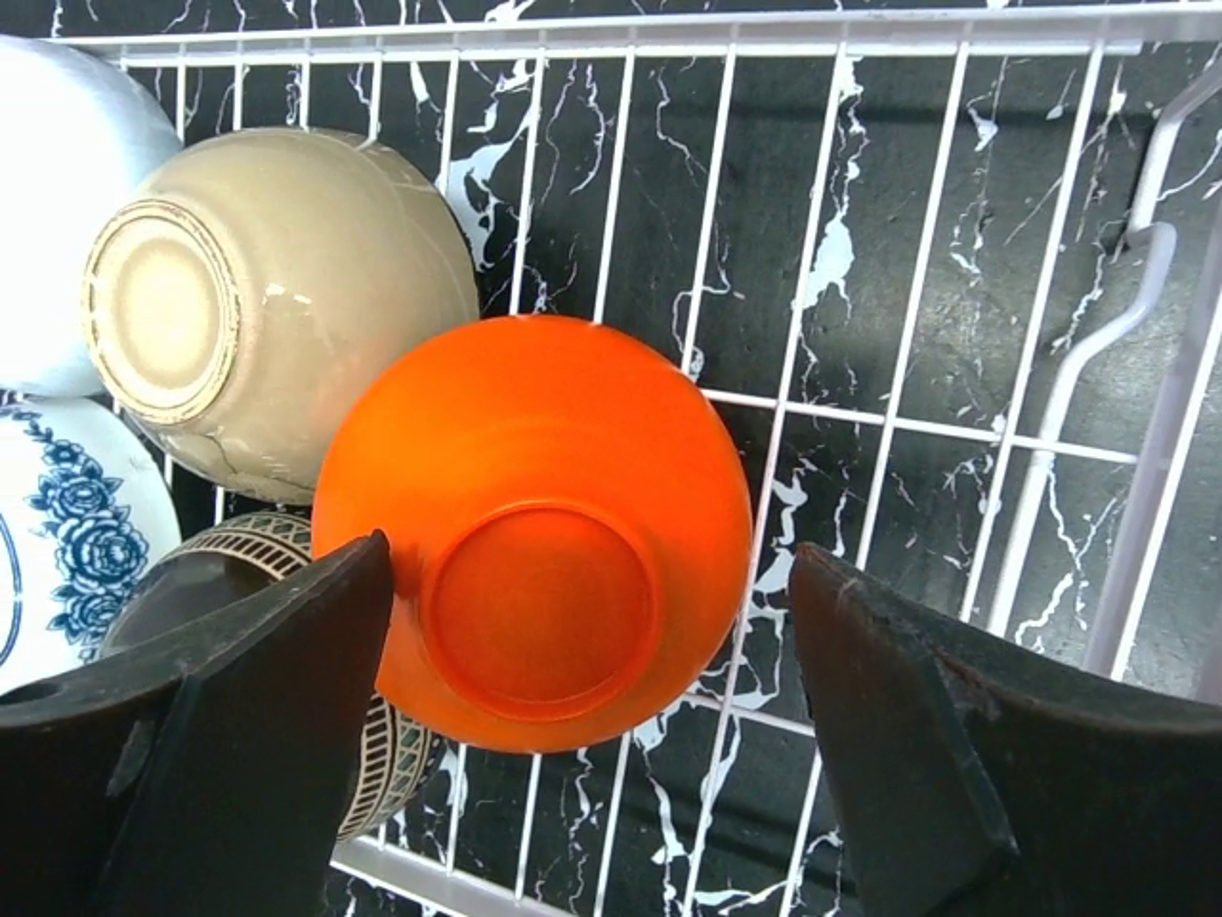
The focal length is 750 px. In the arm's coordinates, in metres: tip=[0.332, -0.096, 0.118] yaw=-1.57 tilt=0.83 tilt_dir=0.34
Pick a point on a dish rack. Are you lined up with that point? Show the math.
Dish rack: at (1093, 33)
Spot straight below the gripper: (588, 558)
Error right in the picture ≈ 0.091 m
Error up in the picture ≈ 0.106 m
Picture right, in the arm's axes = (cos(yaw), sin(yaw)) = (cos(-1.57), sin(-1.57)) = (0.001, -1.000)
Picture up, in the arm's axes = (-sin(yaw), cos(yaw)) = (1.000, 0.001)
Move = error right · picture right + error up · picture up = 0.091 · (0.001, -1.000) + 0.106 · (1.000, 0.001) = (0.106, -0.091) m
New position = tip + move = (0.332, -0.096) + (0.106, -0.091) = (0.438, -0.187) m
Distance to move = √(0.106² + (-0.091)²) = 0.140 m
Lined up (within 0.02 m)? 0.140 ≥ 0.02, so no
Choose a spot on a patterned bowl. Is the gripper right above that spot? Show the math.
Patterned bowl: at (86, 507)
Spot straight below the gripper: (588, 558)
Error right in the picture ≈ -0.189 m
Error up in the picture ≈ -0.006 m, after correcting for the viewing angle (in raw pixels, the point is above the landing spot)
Picture right, in the arm's axes = (cos(yaw), sin(yaw)) = (cos(-1.57), sin(-1.57)) = (0.001, -1.000)
Picture up, in the arm's axes = (-sin(yaw), cos(yaw)) = (1.000, 0.001)
Move = error right · picture right + error up · picture up = -0.189 · (0.001, -1.000) + (-0.006) · (1.000, 0.001) = (-0.006, 0.189) m
New position = tip + move = (0.332, -0.096) + (-0.006, 0.189) = (0.326, 0.093) m
Distance to move = √((-0.006)² + 0.189²) = 0.189 m
Lined up (within 0.02 m)? 0.189 ≥ 0.02, so no
